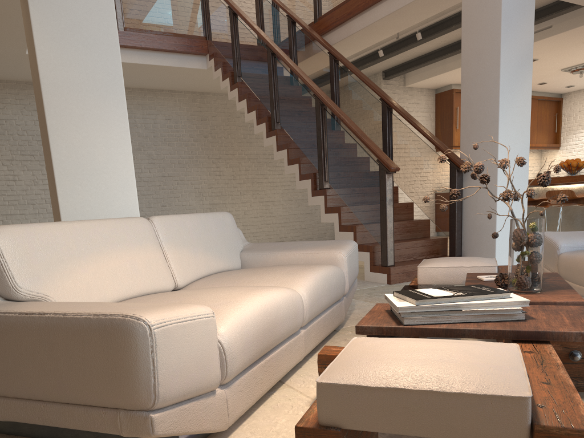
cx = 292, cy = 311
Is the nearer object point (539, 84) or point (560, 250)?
point (560, 250)

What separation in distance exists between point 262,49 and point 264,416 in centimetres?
557

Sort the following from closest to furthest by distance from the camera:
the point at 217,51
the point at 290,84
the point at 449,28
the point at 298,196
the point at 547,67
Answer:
the point at 290,84 → the point at 449,28 → the point at 217,51 → the point at 547,67 → the point at 298,196

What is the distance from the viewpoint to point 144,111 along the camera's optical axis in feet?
27.8

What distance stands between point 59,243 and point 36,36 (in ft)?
4.94

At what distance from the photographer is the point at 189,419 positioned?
142 centimetres

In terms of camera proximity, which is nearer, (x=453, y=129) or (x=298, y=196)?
(x=453, y=129)

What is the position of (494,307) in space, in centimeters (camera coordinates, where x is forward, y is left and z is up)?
(149, -61, 1)

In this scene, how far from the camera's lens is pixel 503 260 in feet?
15.8

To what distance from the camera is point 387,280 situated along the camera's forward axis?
15.2 feet

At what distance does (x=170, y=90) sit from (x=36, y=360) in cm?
844

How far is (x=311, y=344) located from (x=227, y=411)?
2.96 ft

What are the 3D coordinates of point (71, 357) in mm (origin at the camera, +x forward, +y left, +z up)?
(1293, 573, -120)

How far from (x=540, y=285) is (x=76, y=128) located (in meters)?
2.53

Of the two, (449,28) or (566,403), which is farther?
(449,28)

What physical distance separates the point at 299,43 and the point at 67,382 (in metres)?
6.90

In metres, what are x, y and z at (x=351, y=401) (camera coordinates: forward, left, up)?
(0.99, -0.12, -0.18)

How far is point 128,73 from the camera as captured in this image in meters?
7.50

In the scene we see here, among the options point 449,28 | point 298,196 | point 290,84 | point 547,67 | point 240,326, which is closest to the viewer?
point 240,326

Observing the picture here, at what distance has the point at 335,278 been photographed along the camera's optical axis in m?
2.74

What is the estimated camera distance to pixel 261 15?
7.70 metres

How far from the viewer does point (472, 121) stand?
473 centimetres

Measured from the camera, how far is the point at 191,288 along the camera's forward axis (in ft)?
8.33
